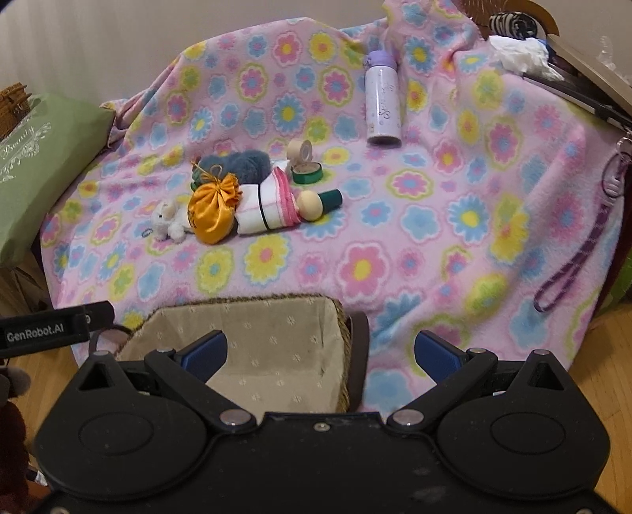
Input: what depth is pixel (531,345) at
[1] 234 millimeters
[2] 622 millimeters
[3] 382 millimeters
Output: [1] 234 millimeters
Input: distance from camera to pixel (161,218)?
[1] 87 millimeters
[2] 42 millimeters
[3] 373 millimeters
[4] 180 millimeters
Output: [3] 373 millimeters
Input: Tell me if pixel (392,87) is beyond 720 millimeters from the camera.
[1] No
[2] Yes
Output: [1] No
Input: what depth is pixel (84,197) at
[1] 277 millimeters
[2] 166 millimeters
[3] 463 millimeters
[4] 99 millimeters
Output: [3] 463 millimeters
Input: Distance of pixel (166,66) from the lens?
[1] 322 millimeters
[2] 498 millimeters
[3] 772 millimeters
Output: [2] 498 millimeters
